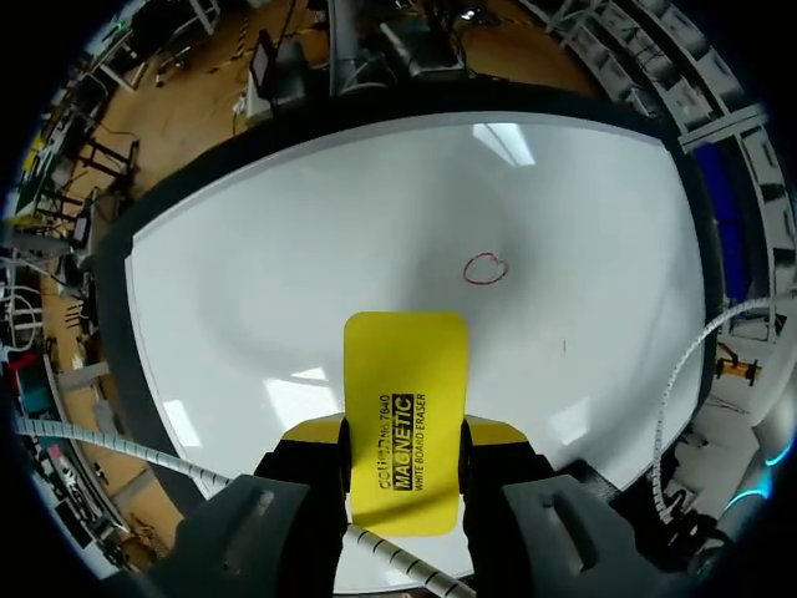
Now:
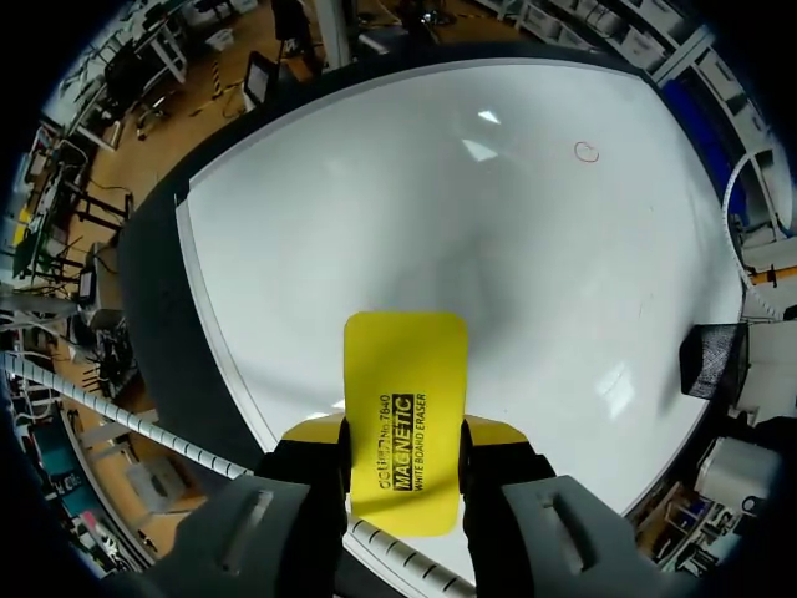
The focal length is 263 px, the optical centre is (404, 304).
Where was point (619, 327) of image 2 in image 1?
hidden
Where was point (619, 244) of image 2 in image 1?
[475, 387]
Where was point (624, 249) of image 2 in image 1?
[481, 392]
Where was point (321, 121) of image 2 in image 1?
[212, 212]
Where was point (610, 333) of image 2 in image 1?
hidden
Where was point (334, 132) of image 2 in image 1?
[216, 230]
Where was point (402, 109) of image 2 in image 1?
[273, 207]
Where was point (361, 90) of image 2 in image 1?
[250, 173]
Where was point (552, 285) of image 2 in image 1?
hidden
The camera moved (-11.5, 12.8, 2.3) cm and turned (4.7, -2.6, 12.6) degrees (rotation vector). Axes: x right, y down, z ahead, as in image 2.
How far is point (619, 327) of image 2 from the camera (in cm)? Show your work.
Same point in image 1: hidden, so can't triangulate
Depth by eye: about 17.5 cm
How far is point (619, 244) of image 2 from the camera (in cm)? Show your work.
Same point in image 1: (475, 387)
Lens distortion: too large to triangulate
Depth by eye: about 18.0 cm
